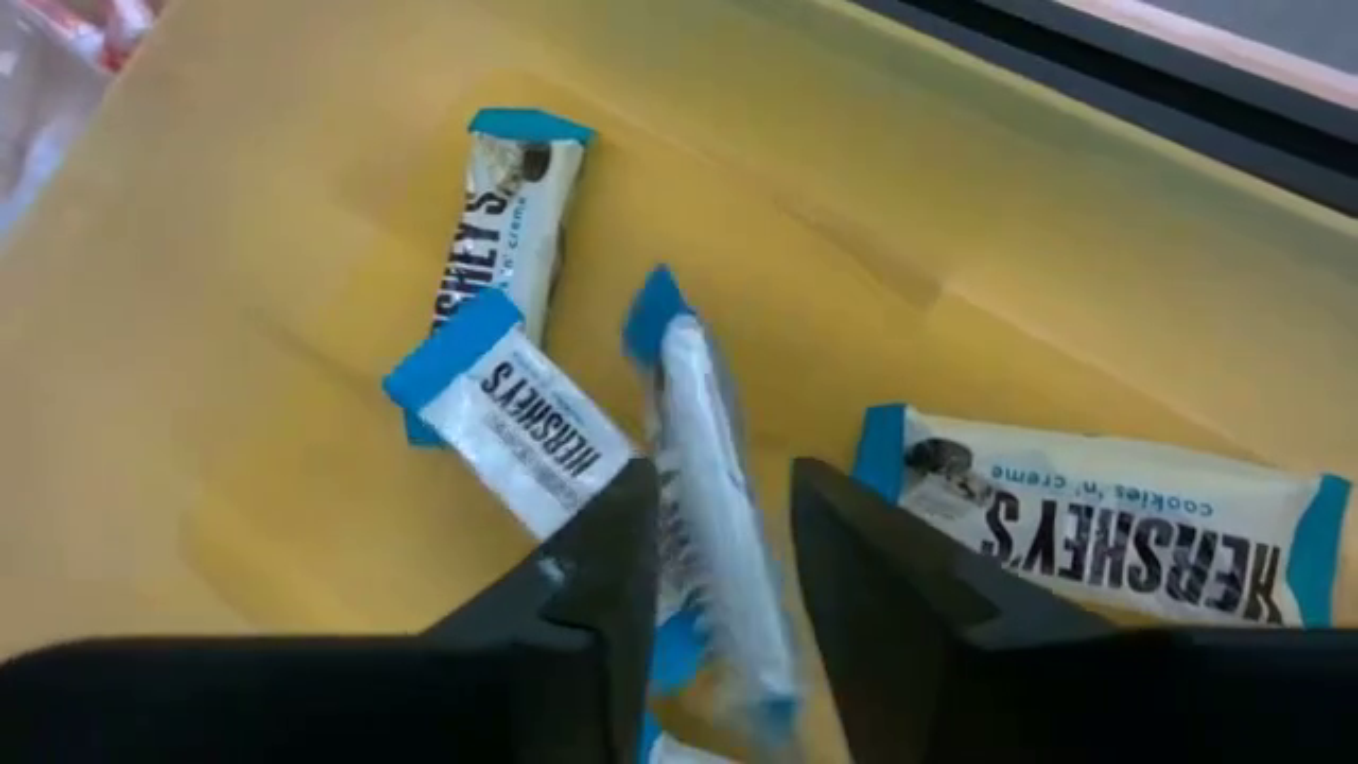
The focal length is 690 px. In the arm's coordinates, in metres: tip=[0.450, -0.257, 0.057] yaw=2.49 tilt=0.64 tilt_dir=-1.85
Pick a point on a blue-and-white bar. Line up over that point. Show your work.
Blue-and-white bar: pixel (711, 510)
Spot straight below the gripper: (763, 501)
Offset right in the picture ≈ -0.009 m
Offset up in the picture ≈ -0.001 m
Picture right, in the arm's axes = (cos(yaw), sin(yaw)) = (cos(2.49), sin(2.49)) = (-0.795, 0.606)
Picture up, in the arm's axes = (-sin(yaw), cos(yaw)) = (-0.606, -0.795)
Move = offset right × picture right + offset up × picture up = -0.009 × (-0.795, 0.606) + (-0.001) × (-0.606, -0.795) = (0.008, -0.005) m
New position = tip + move = (0.450, -0.257) + (0.008, -0.005) = (0.458, -0.262) m
Distance to move = √(0.008² + (-0.005)²) = 0.009 m
Lined up already (within 0.02 m)? 0.009 < 0.02, so yes
